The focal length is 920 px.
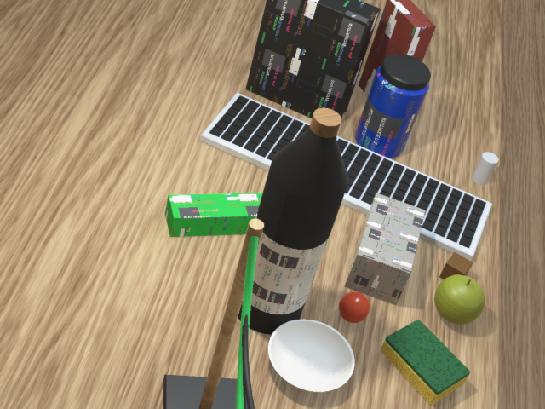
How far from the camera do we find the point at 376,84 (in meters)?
1.363

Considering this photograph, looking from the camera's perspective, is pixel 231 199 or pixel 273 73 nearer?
pixel 231 199

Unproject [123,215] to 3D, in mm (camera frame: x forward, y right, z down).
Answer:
(1226, -199, 14)

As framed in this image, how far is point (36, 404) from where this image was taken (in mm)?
994

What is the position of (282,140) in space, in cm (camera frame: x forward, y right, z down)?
(138.5, 1.5, -9.7)

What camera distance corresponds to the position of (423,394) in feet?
3.633

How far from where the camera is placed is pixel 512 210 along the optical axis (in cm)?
246.8

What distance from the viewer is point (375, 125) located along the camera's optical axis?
4.561 ft

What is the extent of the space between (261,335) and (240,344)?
0.311 metres

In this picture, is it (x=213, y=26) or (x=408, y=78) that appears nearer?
(x=408, y=78)

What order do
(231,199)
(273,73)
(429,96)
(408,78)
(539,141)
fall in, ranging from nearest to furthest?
1. (231,199)
2. (408,78)
3. (273,73)
4. (429,96)
5. (539,141)

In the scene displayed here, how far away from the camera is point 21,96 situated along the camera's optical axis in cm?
135.7

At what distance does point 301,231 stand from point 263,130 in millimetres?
412

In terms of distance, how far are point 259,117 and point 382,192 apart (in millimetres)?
228

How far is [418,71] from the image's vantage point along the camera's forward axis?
1358 mm

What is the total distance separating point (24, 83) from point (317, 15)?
17.78 inches

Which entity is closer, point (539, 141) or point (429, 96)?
point (429, 96)

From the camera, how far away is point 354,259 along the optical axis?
119.5 centimetres

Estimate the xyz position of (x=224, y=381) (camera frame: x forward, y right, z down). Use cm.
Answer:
(104.9, -5.5, 20.2)

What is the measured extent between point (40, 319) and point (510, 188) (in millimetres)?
1740

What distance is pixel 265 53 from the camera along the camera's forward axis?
1.429 m

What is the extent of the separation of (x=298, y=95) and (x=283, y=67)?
52 mm

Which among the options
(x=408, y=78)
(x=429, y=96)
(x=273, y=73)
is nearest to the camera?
(x=408, y=78)
